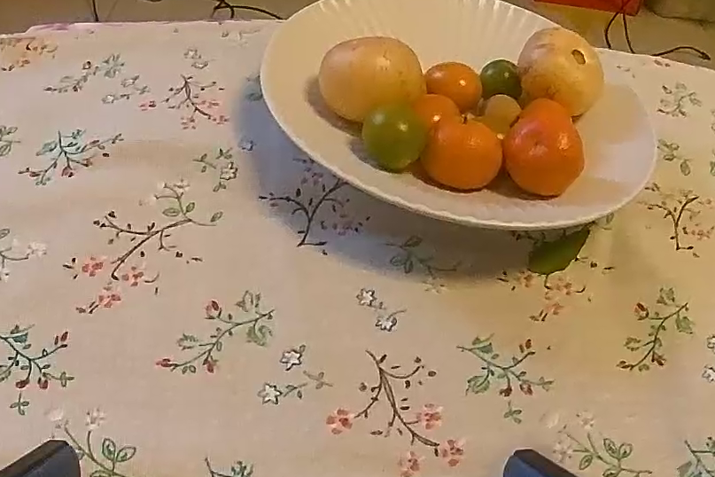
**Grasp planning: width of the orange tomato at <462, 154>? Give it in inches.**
1.4 inches

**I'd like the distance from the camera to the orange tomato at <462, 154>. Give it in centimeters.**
28.4 centimeters

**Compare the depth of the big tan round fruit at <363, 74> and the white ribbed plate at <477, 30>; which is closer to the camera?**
the big tan round fruit

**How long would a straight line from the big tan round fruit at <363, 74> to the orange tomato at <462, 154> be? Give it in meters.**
0.059 meters

